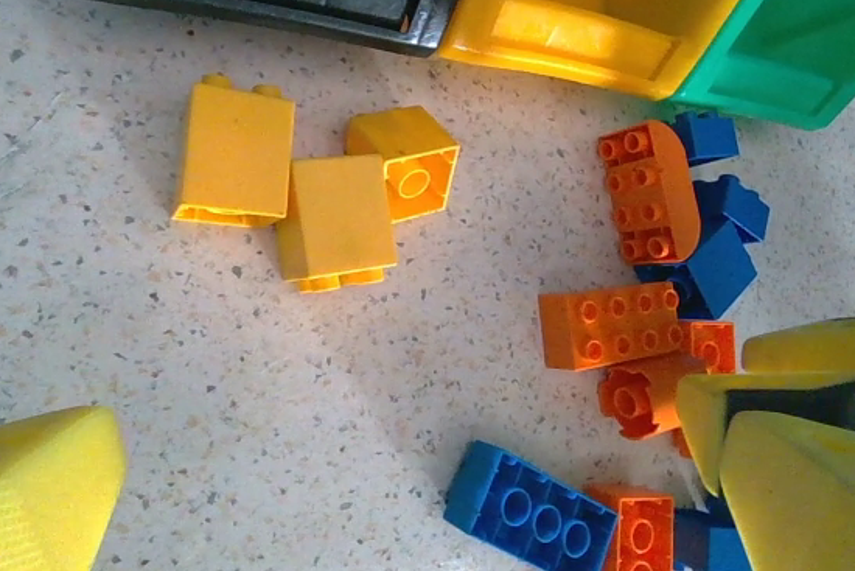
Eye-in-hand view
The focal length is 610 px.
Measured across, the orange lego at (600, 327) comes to 3 centimeters.
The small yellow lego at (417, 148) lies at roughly 21 centimeters from the camera.
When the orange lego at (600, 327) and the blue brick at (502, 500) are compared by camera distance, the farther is the orange lego.
